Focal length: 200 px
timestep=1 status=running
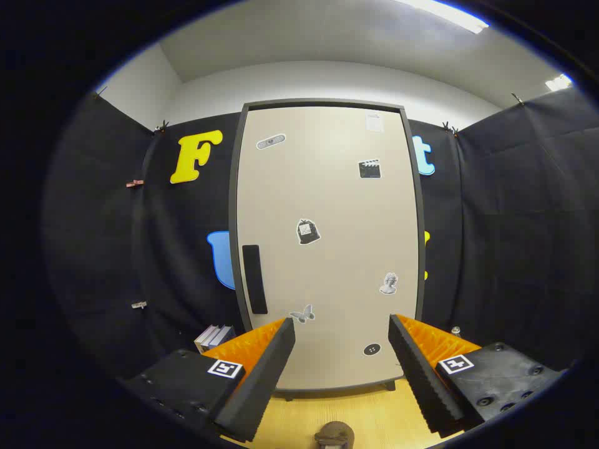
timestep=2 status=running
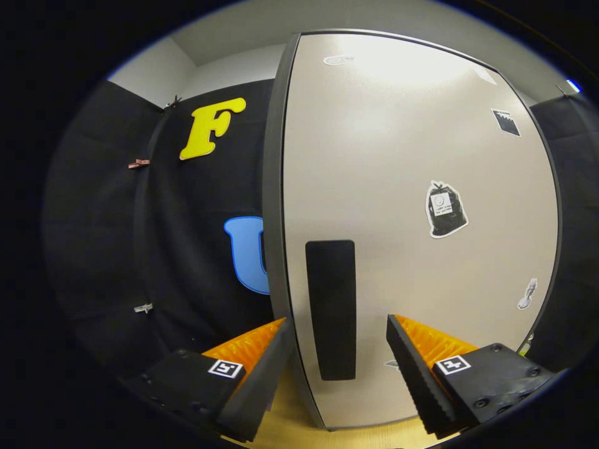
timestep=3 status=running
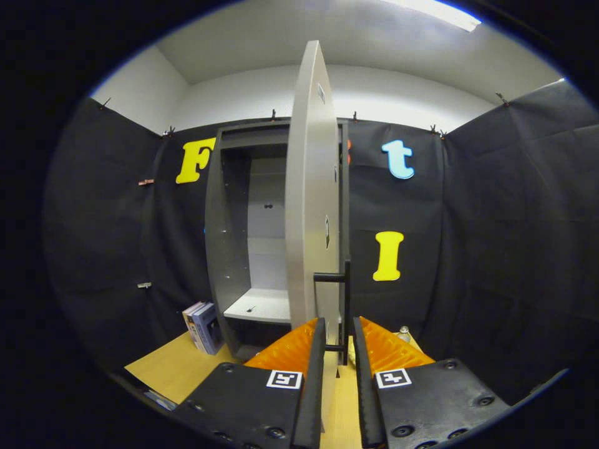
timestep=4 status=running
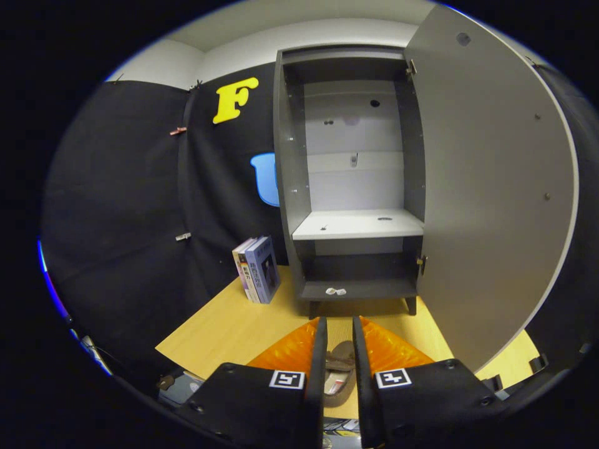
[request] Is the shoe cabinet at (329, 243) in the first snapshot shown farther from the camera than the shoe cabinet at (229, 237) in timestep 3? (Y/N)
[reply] N
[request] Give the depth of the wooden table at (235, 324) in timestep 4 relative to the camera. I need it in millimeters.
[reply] 568
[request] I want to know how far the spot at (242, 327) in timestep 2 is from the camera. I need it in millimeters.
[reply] 667
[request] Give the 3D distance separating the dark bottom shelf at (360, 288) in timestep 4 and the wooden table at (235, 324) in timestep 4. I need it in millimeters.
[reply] 421
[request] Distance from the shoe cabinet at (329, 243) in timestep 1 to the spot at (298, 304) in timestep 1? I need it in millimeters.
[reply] 151
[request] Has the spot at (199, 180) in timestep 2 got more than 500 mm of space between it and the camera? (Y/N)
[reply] Y
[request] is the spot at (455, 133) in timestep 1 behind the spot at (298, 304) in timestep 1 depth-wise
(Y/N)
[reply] Y
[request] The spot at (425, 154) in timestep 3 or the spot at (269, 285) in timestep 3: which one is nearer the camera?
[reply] spot at (269, 285) in timestep 3
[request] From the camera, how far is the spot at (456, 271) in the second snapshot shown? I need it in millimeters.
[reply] 148
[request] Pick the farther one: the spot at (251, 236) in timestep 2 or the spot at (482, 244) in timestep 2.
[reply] spot at (251, 236) in timestep 2
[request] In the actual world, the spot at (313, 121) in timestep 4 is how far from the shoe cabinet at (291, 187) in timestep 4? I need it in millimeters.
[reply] 362
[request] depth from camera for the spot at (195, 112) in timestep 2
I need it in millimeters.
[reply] 739
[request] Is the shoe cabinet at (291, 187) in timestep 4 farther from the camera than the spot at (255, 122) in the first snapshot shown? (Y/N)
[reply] Y
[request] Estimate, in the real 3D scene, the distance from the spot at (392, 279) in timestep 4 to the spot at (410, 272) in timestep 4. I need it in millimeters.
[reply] 70
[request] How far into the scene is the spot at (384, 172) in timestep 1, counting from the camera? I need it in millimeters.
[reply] 372
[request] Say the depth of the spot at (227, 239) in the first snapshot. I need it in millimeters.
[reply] 874
